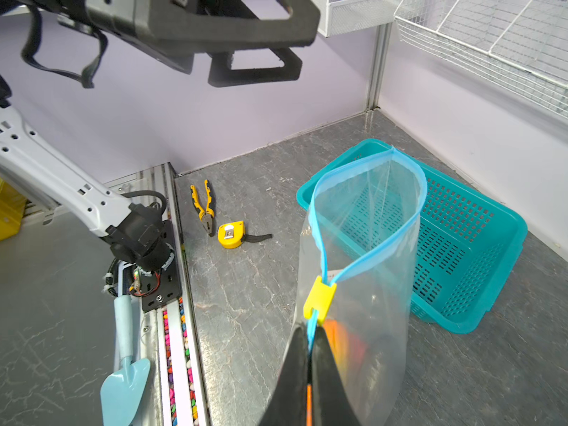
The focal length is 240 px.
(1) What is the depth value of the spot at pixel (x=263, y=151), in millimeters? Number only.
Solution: 742
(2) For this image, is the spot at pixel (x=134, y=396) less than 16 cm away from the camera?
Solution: No.
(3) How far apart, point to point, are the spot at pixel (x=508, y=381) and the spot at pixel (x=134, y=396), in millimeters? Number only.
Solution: 573
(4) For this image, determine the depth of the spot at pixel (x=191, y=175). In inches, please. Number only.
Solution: 27.9
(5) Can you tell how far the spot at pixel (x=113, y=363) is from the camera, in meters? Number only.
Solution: 0.445
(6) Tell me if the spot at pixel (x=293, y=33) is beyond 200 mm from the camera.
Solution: No.
